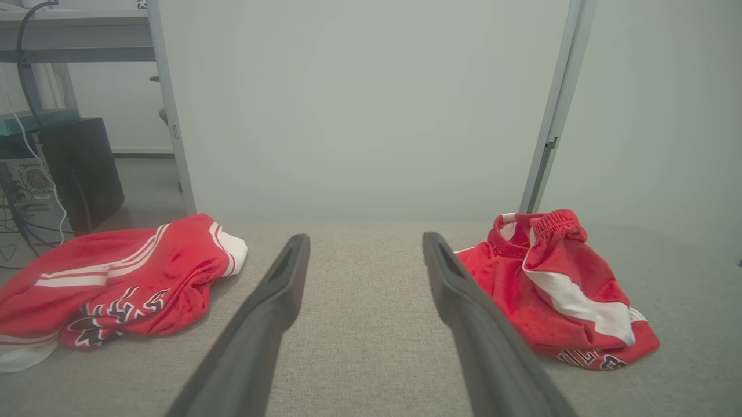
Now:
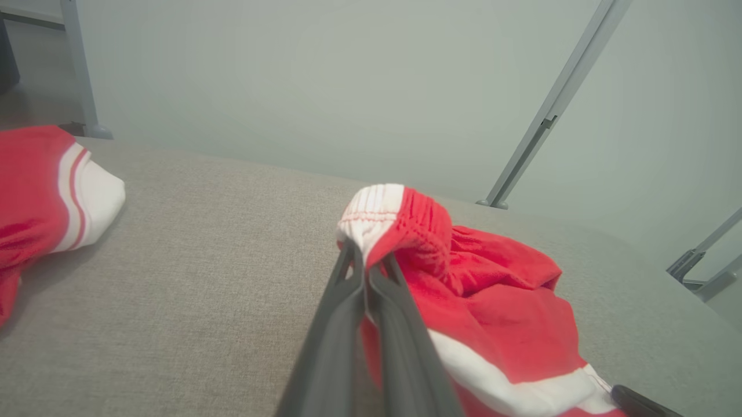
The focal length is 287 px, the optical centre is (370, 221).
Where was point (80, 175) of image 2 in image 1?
[220, 238]
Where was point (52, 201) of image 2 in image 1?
[217, 249]
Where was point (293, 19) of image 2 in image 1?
[326, 118]
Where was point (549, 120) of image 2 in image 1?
[552, 142]
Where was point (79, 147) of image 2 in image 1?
[216, 224]
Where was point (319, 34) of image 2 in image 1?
[346, 123]
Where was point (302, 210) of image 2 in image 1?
[355, 243]
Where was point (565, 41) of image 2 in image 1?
[542, 78]
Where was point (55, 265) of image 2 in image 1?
[218, 286]
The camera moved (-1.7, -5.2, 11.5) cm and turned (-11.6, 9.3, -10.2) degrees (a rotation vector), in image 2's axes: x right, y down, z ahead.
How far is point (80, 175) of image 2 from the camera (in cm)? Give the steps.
In image 1: (220, 238)
Lens distortion: too large to triangulate
Depth ~ 21.5 cm
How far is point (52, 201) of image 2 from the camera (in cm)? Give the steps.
In image 1: (217, 249)
Lens distortion: too large to triangulate
Depth ~ 17.1 cm
